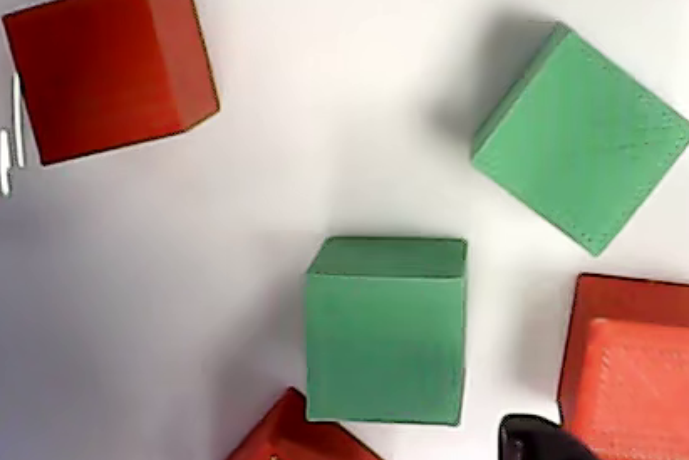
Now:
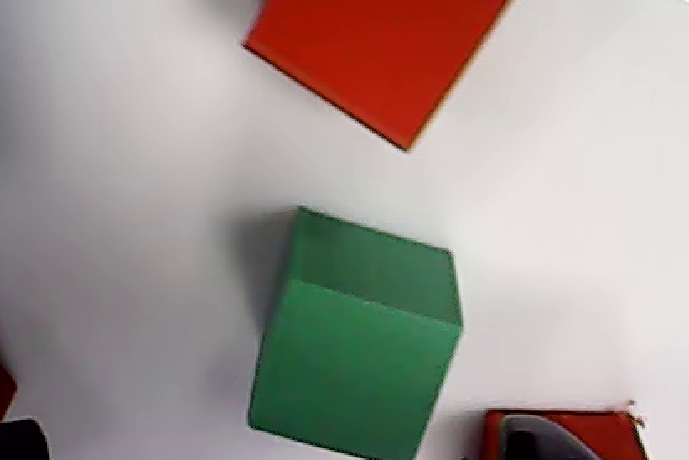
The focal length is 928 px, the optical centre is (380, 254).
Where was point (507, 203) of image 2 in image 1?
out of view
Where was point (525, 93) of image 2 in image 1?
out of view
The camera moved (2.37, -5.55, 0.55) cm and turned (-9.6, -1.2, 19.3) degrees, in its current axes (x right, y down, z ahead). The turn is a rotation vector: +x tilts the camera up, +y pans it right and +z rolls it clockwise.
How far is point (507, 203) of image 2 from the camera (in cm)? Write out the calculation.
In image 1: out of view, so can't triangulate
Depth ≈ 11.7 cm
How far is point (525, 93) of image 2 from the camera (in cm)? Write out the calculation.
In image 1: out of view, so can't triangulate
Depth ≈ 11.2 cm
